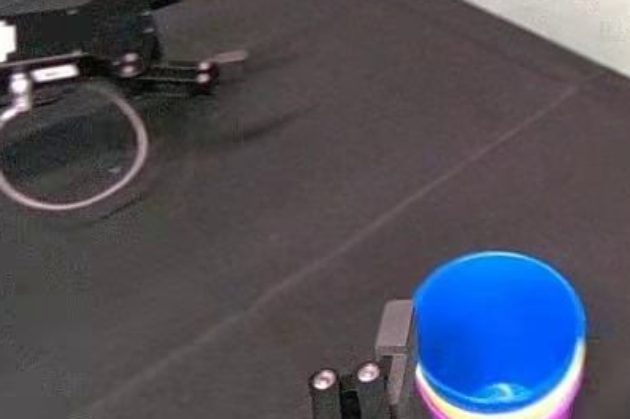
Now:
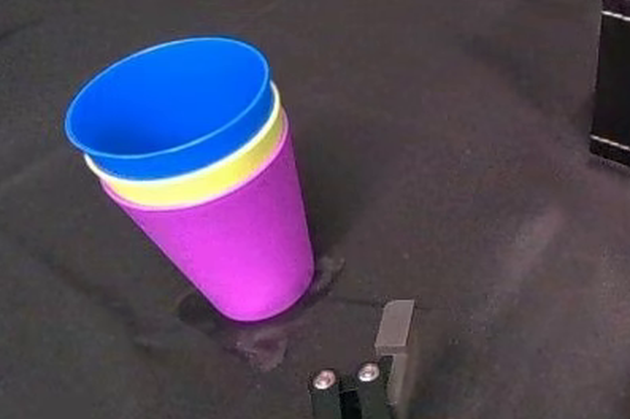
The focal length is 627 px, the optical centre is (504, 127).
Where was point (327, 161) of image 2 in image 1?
hidden
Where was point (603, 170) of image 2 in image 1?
out of view
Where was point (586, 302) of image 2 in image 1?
out of view
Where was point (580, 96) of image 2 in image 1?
out of view
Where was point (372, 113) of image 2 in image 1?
[608, 284]
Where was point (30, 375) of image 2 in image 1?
out of view
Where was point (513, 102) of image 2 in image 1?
out of view
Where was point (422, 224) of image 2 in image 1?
out of view
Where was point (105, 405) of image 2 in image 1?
out of view
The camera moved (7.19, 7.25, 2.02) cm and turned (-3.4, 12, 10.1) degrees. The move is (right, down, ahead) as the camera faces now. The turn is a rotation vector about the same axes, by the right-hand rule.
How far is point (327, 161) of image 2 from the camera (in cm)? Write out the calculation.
Match in image 1: hidden, so can't triangulate
Estimated depth ≈ 32.7 cm
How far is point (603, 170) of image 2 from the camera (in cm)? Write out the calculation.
Match in image 1: out of view, so can't triangulate
Estimated depth ≈ 31.6 cm
